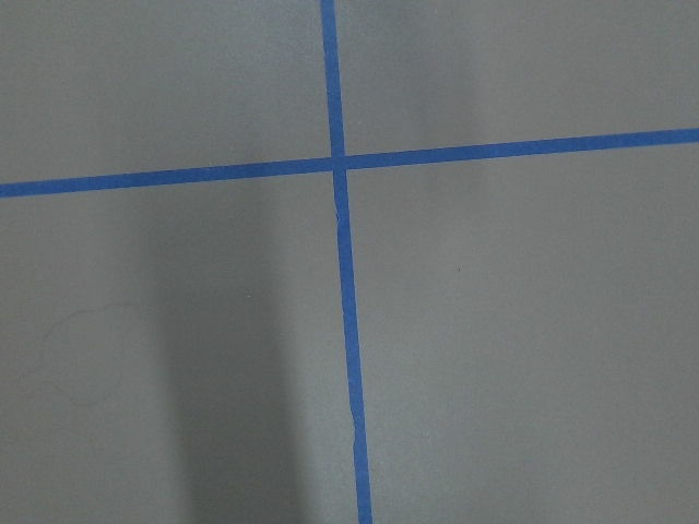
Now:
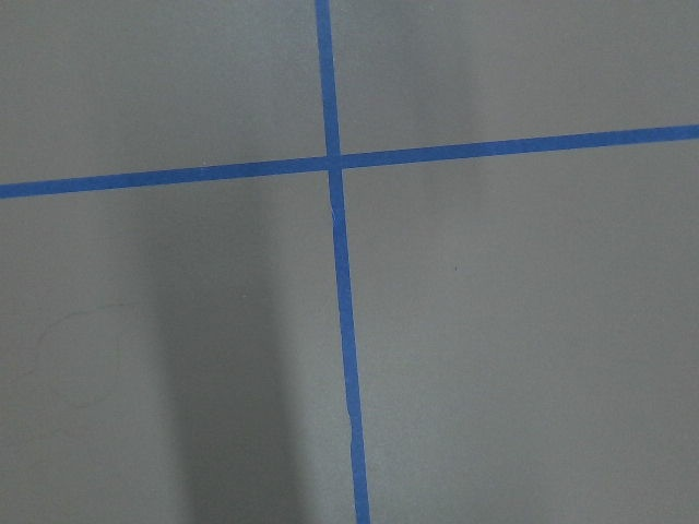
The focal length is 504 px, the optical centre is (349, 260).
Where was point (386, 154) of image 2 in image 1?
[390, 155]
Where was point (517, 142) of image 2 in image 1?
[520, 144]
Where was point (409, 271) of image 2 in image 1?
[412, 272]
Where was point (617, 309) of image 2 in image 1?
[619, 311]
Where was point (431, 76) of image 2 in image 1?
[436, 79]
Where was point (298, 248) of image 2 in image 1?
[302, 248]
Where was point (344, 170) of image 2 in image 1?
[348, 171]
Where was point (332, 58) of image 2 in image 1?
[337, 60]
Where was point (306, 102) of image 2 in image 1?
[311, 103]
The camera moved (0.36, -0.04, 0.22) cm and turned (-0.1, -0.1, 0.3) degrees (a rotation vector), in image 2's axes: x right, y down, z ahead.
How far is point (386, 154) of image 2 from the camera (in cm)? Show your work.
In image 1: (390, 155)
Lens distortion: small
With the camera's turn undone = (390, 155) rotated by (0.1, 0.1, -0.3) degrees = (390, 154)
Disparity in x = 390 − 386 = 4 px, too small to triangulate
Estimated depth ≈ 36.3 cm
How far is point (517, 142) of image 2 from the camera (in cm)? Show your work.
In image 1: (520, 144)
Lens distortion: small
With the camera's turn undone = (520, 144) rotated by (0.1, 0.1, -0.3) degrees = (520, 142)
Disparity in x = 520 − 517 = 3 px, too small to triangulate
Estimated depth ≈ 36.1 cm
